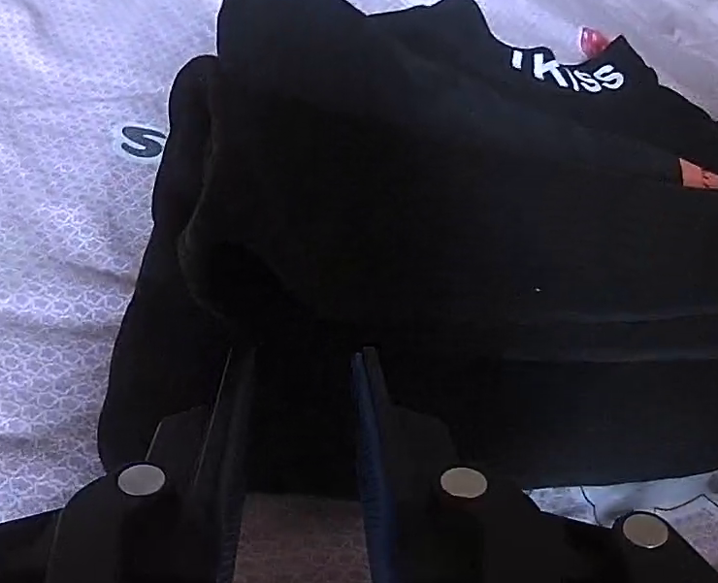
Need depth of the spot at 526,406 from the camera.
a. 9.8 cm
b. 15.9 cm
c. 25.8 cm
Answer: b.
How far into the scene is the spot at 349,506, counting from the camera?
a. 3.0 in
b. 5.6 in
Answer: b.
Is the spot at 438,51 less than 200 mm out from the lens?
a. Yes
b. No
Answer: b.
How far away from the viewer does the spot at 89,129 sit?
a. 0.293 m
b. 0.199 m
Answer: b.
